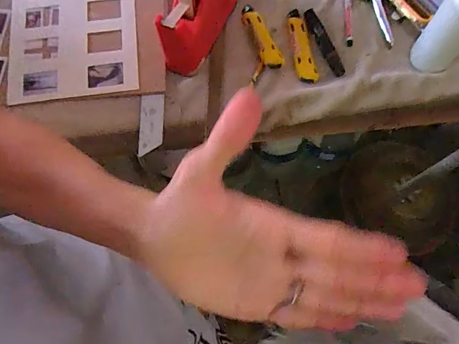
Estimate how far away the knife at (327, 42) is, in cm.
62.3
